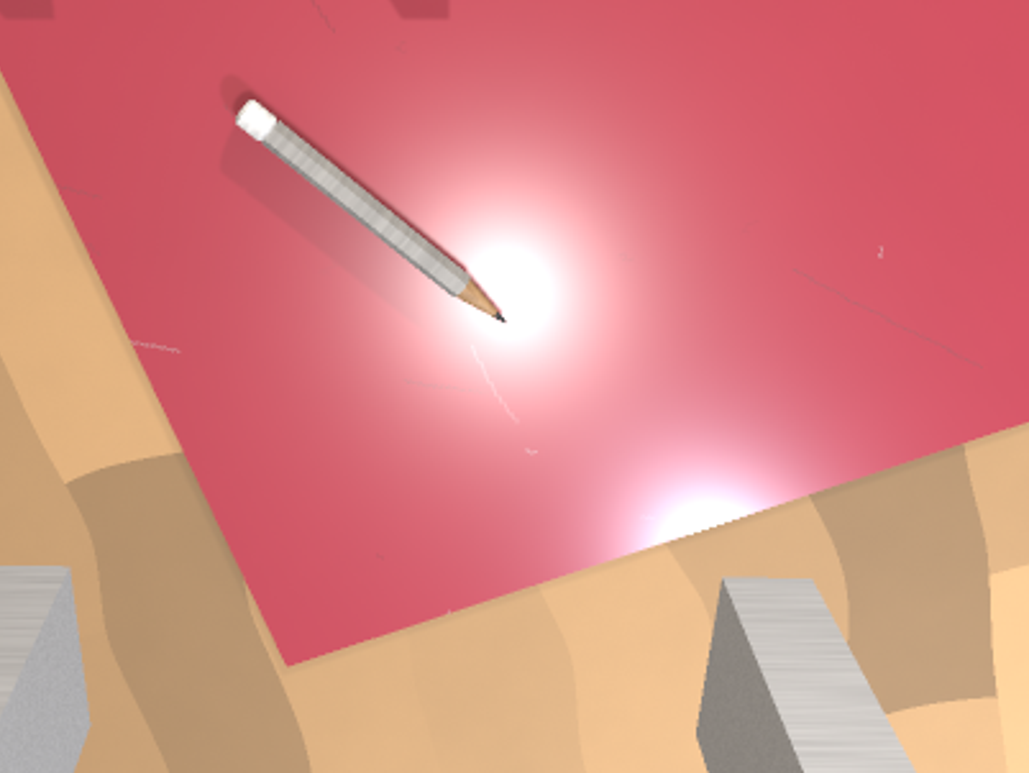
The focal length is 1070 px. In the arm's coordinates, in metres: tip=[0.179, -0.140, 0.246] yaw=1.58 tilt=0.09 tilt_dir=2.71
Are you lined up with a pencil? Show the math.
Pencil: at (362, 206)
Spot straight below the gripper: (376, 243)
Offset right in the image: about -0.004 m
Offset up in the image: about 0.012 m
Image right, in the arm's axes = (cos(yaw), sin(yaw)) = (cos(1.58), sin(1.58)) = (-0.009, 1.000)
Image up, in the arm's axes = (-sin(yaw), cos(yaw)) = (-1.000, -0.009)
Move = offset right * image right + offset up * image up = -0.004 * (-0.009, 1.000) + 0.012 * (-1.000, -0.009) = (-0.012, -0.004) m
New position = tip + move = (0.179, -0.140) + (-0.012, -0.004) = (0.167, -0.144) m
Distance to move = sqrt((-0.012)^2 + (-0.004)^2) = 0.013 m
Lined up (within 0.02 m)? 0.013 < 0.02, so yes
